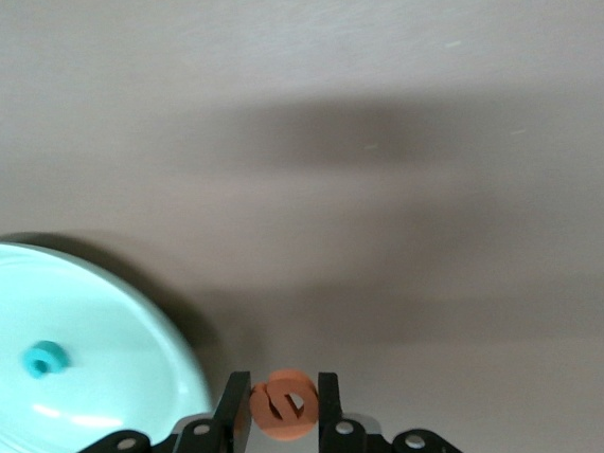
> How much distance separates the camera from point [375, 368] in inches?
9.0 inches
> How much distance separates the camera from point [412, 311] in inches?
8.4 inches
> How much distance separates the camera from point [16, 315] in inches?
9.4 inches
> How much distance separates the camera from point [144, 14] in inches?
7.1 inches
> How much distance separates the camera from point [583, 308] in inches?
7.9 inches
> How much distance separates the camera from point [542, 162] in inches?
7.1 inches
